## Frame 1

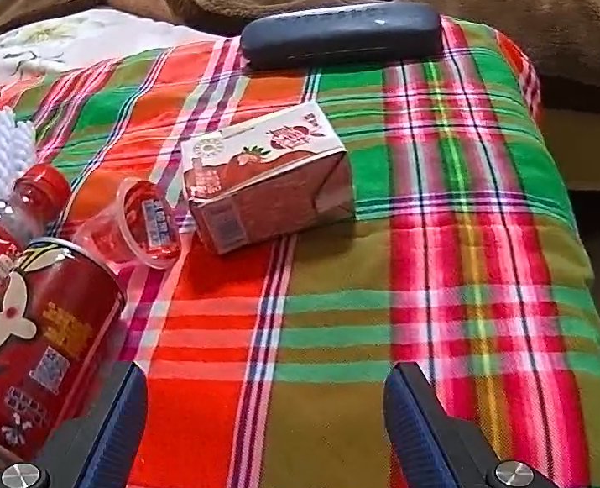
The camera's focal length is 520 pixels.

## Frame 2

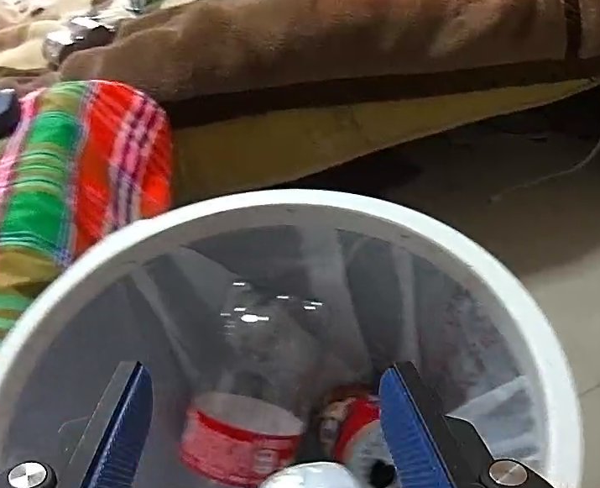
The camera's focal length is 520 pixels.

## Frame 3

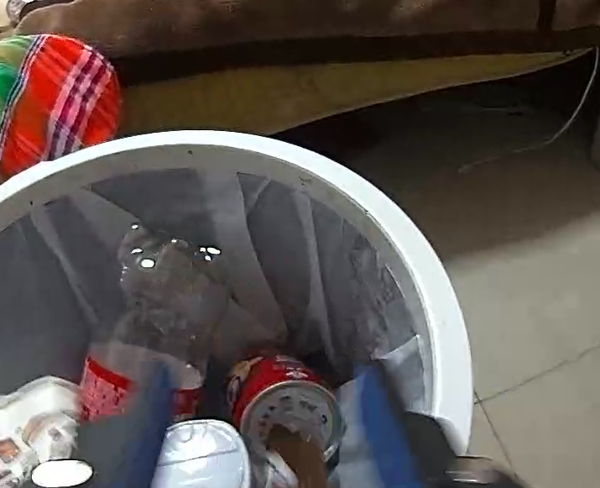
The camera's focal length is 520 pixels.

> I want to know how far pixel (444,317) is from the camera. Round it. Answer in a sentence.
The camera is 16 centimetres from pixel (444,317).
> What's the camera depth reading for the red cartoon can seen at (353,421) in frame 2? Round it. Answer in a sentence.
The camera is 25 centimetres from the red cartoon can seen at (353,421) in frame 2.
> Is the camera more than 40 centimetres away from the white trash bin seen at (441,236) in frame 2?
no
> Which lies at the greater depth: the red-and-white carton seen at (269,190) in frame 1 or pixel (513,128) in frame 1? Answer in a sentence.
I think pixel (513,128) in frame 1.
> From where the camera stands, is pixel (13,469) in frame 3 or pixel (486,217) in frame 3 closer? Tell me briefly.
Pixel (13,469) in frame 3, it seems.
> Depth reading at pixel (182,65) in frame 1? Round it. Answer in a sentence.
I'd estimate 40 centimetres.
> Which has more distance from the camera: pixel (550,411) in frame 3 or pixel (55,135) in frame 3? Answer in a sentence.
That would be pixel (550,411) in frame 3.
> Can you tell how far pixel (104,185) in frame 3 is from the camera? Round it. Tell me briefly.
Approximately 24 centimetres.
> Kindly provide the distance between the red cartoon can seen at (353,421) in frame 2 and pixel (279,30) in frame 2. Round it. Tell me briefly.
Around 50 centimetres.
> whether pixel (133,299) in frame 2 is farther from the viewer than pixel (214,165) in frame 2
no
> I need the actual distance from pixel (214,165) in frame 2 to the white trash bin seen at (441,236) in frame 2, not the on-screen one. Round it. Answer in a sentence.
It's about 50 centimetres.
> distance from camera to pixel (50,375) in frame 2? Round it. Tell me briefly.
Close to 22 centimetres.
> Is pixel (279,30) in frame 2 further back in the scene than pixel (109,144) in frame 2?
yes
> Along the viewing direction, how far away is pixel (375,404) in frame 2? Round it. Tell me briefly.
About 26 centimetres from the camera.
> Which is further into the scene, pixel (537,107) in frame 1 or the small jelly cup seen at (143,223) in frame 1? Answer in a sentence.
That's pixel (537,107) in frame 1.
